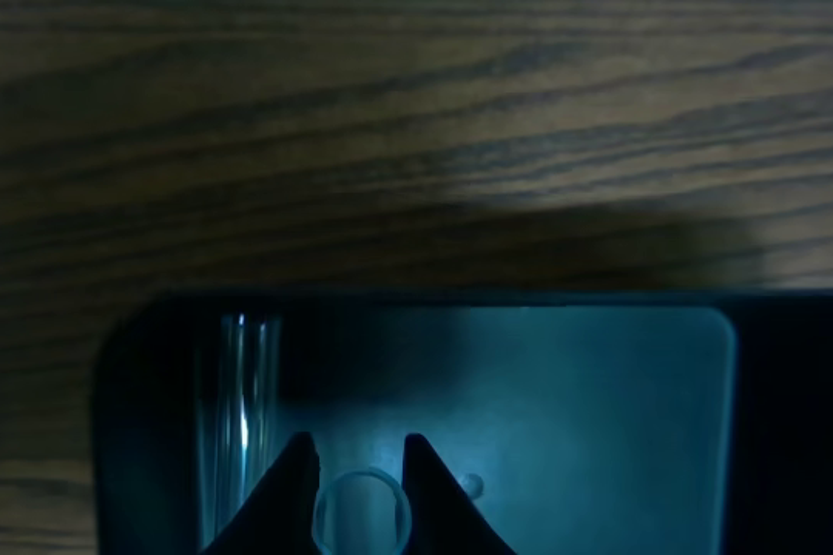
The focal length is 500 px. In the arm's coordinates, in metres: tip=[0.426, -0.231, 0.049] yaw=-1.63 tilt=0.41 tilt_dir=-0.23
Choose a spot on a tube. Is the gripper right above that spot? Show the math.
Tube: pixel (361, 509)
Going straight down, the gripper lands at: (349, 386)
Error right in the image ≈ 0.004 m
Error up in the image ≈ -0.040 m
Image right, in the arm's axes = (cos(yaw), sin(yaw)) = (cos(-1.63), sin(-1.63)) = (-0.059, -0.998)
Image up, in the arm's axes = (-sin(yaw), cos(yaw)) = (0.998, -0.059)
Move = error right × image right + error up × image up = 0.004 × (-0.059, -0.998) + (-0.040) × (0.998, -0.059) = (-0.040, -0.002) m
Goal = tip + move = (0.426, -0.231) + (-0.040, -0.002) = (0.386, -0.233) m
Distance to move = √((-0.040)² + (-0.002)²) = 0.040 m
Lined up (within 0.02 m)? 0.040 ≥ 0.02, so no
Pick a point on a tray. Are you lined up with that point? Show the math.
Tray: pixel (571, 403)
Going straight down, the gripper lands at: (349, 386)
Error right in the image ≈ 0.069 m
Error up in the image ≈ -0.005 m
Image right, in the arm's axes = (cos(yaw), sin(yaw)) = (cos(-1.63), sin(-1.63)) = (-0.059, -0.998)
Image up, in the arm's axes = (-sin(yaw), cos(yaw)) = (0.998, -0.059)
Move = error right × image right + error up × image up = 0.069 × (-0.059, -0.998) + (-0.005) × (0.998, -0.059) = (-0.009, -0.069) m
Goal = tip + move = (0.426, -0.231) + (-0.009, -0.069) = (0.417, -0.300) m
Distance to move = √((-0.009)² + (-0.069)²) = 0.070 m
Lined up (within 0.02 m)? 0.070 ≥ 0.02, so no
